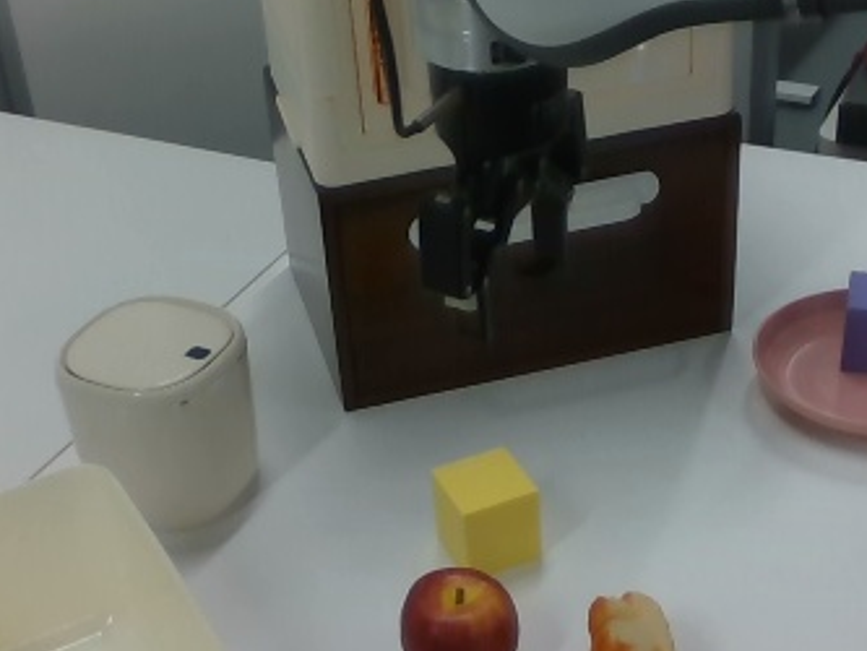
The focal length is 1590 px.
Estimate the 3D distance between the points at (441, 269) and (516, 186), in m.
0.061
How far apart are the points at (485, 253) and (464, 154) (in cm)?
5.8
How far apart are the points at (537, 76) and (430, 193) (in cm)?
8.3
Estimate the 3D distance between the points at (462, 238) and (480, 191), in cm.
3.0
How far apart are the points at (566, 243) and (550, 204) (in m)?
0.028
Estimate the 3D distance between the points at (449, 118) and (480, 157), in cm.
2.7
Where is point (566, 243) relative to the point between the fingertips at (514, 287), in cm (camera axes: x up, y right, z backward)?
2.7, 3.3, -1.9
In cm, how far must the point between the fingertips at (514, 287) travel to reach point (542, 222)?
4.7
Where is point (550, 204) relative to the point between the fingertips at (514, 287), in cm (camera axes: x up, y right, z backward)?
5.0, 2.2, -0.7
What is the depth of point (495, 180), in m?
0.862
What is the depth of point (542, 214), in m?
0.955
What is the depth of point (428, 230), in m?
0.850
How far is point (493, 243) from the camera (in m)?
0.870
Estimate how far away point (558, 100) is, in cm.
84.1
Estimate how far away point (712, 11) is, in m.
0.643
